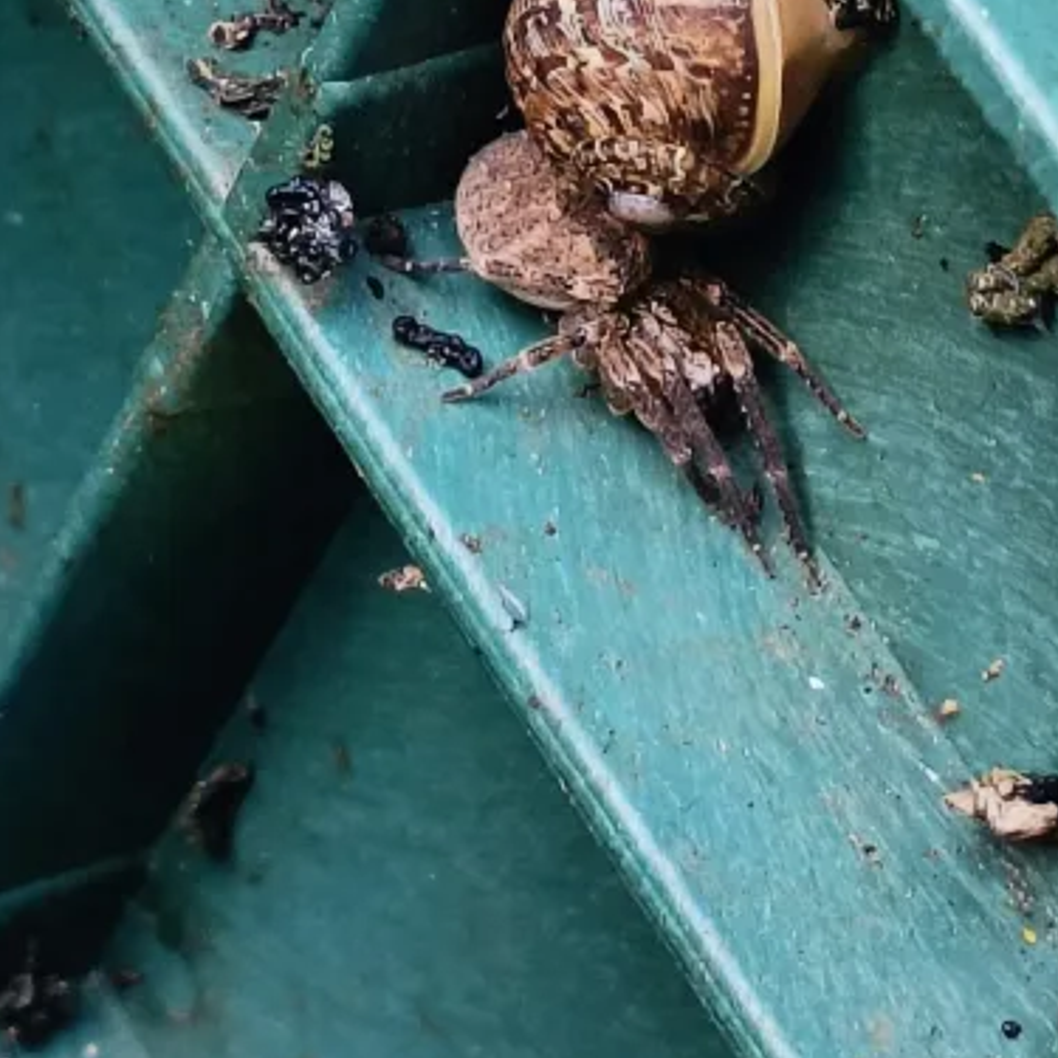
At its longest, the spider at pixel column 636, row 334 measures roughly 3 centimeters.
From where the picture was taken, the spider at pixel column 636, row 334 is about 27 centimeters away.
